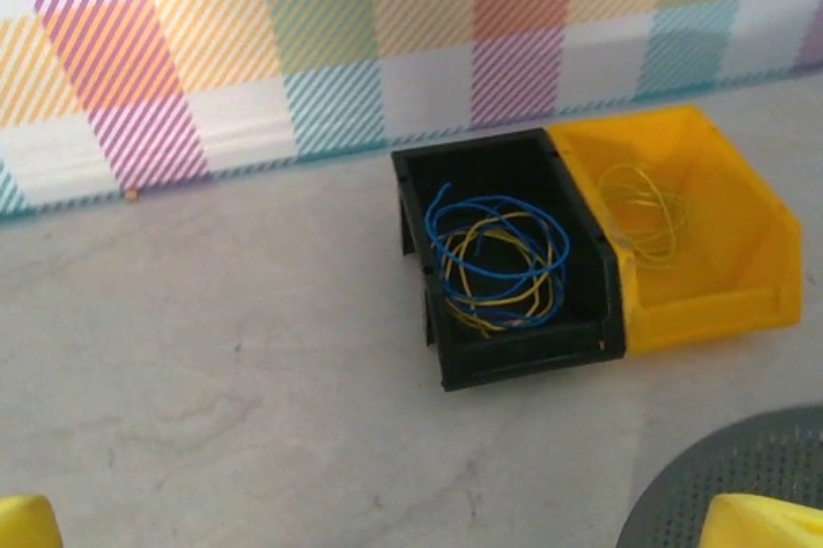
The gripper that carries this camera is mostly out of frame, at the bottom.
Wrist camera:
### Identify whether the adjoining black bin at (x=519, y=165) is left or right of the gripper in the image. Answer in JSON.
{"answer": "right"}

### What's the approach distance from the fingertips to the adjoining black bin at (x=519, y=165)? Answer in cm. Answer in JSON.
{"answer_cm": 41.8}

